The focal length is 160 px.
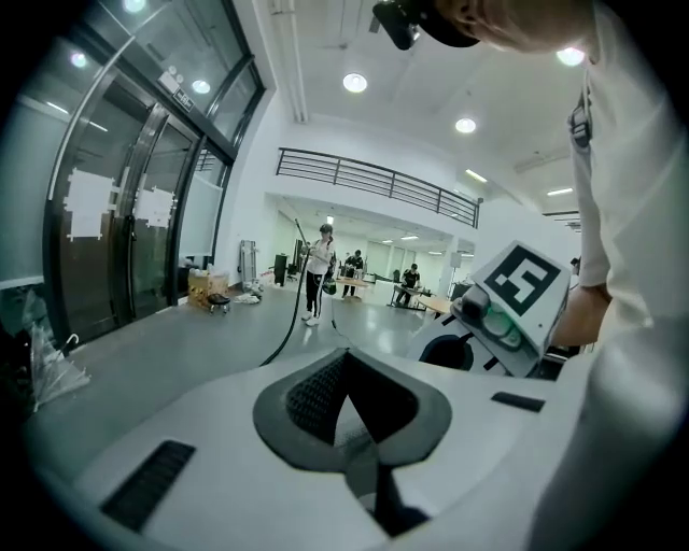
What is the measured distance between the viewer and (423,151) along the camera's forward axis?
156.67 inches

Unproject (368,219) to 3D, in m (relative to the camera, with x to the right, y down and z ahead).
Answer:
(0.690, -1.638, 4.779)

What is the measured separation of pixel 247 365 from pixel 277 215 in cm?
471.3

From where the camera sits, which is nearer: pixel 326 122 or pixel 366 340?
pixel 366 340

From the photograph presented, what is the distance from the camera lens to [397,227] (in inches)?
198.33

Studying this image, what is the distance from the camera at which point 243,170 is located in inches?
97.91

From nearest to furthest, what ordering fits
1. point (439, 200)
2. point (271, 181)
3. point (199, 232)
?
1. point (199, 232)
2. point (271, 181)
3. point (439, 200)

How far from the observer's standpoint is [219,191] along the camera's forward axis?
7.727 ft

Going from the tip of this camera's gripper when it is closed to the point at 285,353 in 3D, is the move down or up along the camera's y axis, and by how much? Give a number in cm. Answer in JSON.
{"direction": "down", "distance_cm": 85.3}

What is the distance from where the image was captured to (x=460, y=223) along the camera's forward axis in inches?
167.18

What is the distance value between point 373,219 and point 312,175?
2.091 m

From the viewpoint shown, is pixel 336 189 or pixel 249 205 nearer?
pixel 249 205

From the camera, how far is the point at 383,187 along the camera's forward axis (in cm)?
400.1

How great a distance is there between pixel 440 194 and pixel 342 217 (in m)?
3.192

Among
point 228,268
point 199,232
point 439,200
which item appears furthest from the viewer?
point 439,200

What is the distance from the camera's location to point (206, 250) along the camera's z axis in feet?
7.936

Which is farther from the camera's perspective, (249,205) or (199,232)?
(249,205)

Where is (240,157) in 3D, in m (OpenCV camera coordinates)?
(-2.035, -2.225, 2.414)

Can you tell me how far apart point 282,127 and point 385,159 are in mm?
2958

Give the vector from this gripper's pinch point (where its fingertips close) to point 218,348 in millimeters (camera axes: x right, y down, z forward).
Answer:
(-1352, 743, 1241)

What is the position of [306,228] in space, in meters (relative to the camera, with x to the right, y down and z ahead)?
(-1.751, -1.938, 6.895)

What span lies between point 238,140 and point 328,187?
2289 mm

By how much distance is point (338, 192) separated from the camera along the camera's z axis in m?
3.797

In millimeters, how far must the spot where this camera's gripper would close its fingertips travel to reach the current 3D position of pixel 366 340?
2424

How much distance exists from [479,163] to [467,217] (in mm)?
1986

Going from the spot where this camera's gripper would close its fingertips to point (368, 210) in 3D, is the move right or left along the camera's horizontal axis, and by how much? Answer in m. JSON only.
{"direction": "right", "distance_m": 0.565}

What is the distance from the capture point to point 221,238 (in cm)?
258.3
